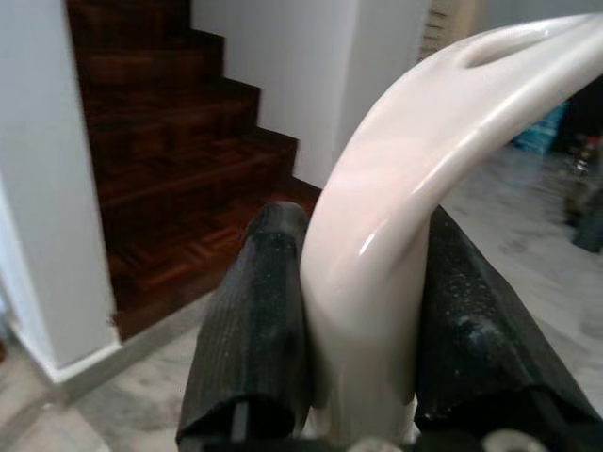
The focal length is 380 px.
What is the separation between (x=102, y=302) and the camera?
88.3 cm

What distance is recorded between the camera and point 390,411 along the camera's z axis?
6.7 cm

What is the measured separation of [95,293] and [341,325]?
3.101 feet

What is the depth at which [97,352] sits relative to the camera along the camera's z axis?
3.023 feet

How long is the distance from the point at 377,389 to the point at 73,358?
40.26 inches

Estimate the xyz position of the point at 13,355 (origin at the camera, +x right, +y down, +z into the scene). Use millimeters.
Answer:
(-757, 355, 1003)

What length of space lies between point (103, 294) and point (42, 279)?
0.133 m

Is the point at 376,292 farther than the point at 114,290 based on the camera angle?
No

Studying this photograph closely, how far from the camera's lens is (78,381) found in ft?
2.928

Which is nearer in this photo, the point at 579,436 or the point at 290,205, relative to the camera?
the point at 579,436

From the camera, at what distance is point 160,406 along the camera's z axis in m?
0.918

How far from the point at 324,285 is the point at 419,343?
1.8 cm

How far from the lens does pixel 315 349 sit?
0.205 feet

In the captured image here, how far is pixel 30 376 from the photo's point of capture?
37.60 inches

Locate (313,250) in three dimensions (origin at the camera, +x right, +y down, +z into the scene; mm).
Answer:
(2, 5, 62)

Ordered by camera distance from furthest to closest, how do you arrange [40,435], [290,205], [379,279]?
1. [40,435]
2. [290,205]
3. [379,279]

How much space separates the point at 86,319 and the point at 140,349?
19.4cm

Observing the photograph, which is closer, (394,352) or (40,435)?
(394,352)

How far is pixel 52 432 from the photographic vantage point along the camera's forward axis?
846mm

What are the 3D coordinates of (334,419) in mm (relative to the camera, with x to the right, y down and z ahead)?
(6, 35, 68)

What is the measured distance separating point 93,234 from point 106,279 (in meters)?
0.122

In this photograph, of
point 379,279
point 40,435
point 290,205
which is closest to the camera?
point 379,279

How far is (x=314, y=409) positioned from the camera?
69 mm
